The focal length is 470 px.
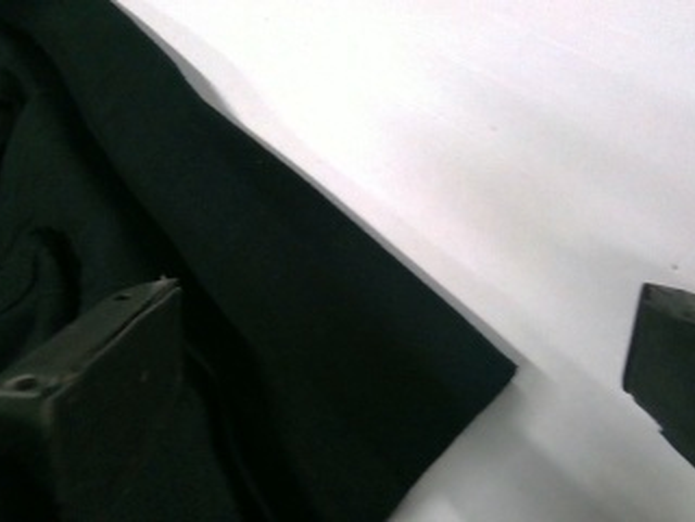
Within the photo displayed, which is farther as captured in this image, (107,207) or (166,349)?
(107,207)

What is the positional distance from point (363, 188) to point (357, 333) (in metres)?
0.05

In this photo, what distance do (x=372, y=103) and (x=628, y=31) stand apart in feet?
0.28

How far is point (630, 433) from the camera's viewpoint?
109mm

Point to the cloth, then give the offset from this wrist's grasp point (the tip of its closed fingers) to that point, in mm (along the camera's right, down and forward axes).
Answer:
(255, 283), offset (-40, 1, 36)

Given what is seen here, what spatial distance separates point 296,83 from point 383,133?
0.05m

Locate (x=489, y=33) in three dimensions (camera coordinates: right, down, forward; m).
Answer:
(0.051, -0.081, 0.167)

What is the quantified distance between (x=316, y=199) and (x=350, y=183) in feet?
0.04

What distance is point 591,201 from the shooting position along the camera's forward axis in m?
0.13

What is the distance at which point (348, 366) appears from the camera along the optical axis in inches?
5.22

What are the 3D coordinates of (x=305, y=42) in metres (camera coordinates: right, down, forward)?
(-0.017, -0.091, 0.196)

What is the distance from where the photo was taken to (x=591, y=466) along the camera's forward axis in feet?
0.36

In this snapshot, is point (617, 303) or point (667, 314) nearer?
point (667, 314)

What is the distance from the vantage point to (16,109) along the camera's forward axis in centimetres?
20.7

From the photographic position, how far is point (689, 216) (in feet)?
0.40

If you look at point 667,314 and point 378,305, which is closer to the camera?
point 667,314

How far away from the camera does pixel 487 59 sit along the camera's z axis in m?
0.16

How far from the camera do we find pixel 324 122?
0.18 metres
